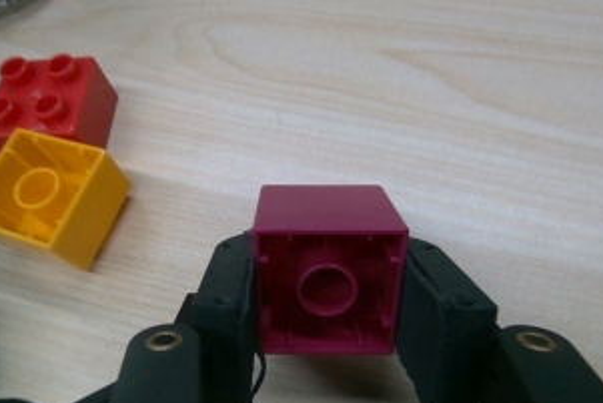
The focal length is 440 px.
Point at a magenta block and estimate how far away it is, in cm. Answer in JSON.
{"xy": [329, 235], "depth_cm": 8.8}
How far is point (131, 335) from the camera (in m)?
0.124
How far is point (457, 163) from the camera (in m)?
0.137
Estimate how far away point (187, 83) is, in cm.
16.1
